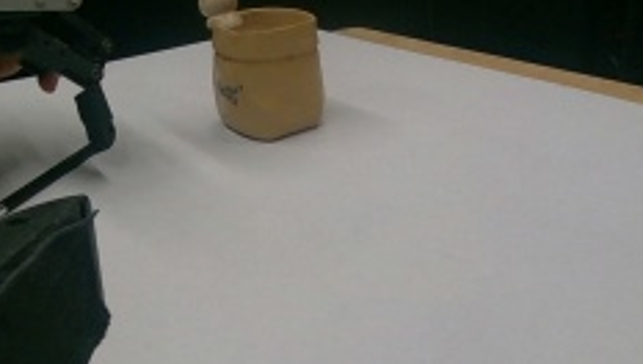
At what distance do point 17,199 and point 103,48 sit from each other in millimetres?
107

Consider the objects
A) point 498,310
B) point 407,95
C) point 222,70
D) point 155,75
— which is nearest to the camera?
point 498,310

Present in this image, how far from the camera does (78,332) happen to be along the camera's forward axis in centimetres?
8.0

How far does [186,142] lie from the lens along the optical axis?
1.392ft

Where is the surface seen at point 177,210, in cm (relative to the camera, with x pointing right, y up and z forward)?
(-7.9, -1.6, 33.4)

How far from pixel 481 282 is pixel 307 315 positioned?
3.00 inches

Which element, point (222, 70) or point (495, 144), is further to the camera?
point (222, 70)

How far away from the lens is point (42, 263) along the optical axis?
7.2 centimetres

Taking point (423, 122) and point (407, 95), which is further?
point (407, 95)

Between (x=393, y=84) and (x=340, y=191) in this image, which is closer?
(x=340, y=191)

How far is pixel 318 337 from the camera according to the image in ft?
0.766

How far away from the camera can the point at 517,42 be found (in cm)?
144.6

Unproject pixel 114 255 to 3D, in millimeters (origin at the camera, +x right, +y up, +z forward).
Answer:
(-101, -36, 297)

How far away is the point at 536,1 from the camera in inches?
54.87

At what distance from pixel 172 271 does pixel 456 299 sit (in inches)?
5.09

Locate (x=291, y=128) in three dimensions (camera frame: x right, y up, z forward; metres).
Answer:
(-0.021, 0.037, 0.417)

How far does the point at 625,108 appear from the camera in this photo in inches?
16.91

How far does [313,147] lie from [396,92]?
125 millimetres

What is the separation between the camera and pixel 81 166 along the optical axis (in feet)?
1.298

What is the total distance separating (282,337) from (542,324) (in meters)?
0.101

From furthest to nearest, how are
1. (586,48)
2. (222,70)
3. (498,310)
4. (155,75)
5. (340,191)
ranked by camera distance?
(586,48)
(155,75)
(222,70)
(340,191)
(498,310)

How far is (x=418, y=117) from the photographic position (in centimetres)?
44.1

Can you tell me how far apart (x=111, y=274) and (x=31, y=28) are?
16.9 centimetres
